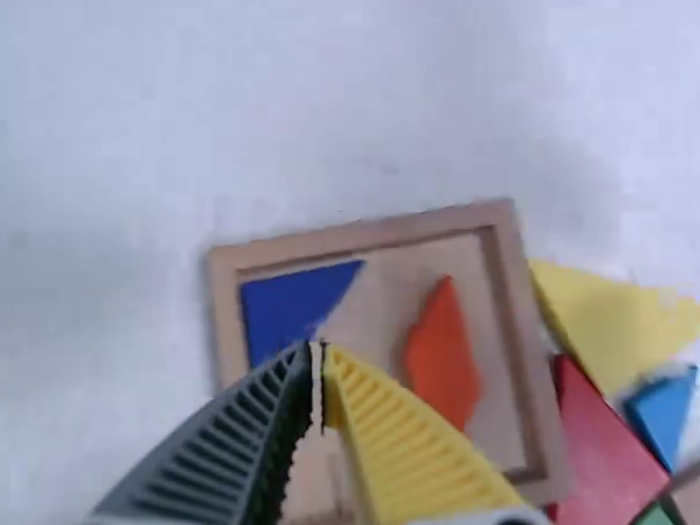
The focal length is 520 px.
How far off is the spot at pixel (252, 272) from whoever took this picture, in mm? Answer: About 199 millimeters.
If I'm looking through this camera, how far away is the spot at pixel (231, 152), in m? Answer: It's roughly 0.208 meters from the lens.
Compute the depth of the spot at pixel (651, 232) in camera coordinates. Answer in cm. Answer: It's about 23.0 centimeters away.
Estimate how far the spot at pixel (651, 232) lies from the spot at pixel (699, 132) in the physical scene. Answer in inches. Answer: Around 2.1 inches, point to point.
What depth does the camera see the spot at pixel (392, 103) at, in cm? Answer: 22.0 centimeters or so.
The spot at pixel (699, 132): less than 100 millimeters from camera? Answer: no
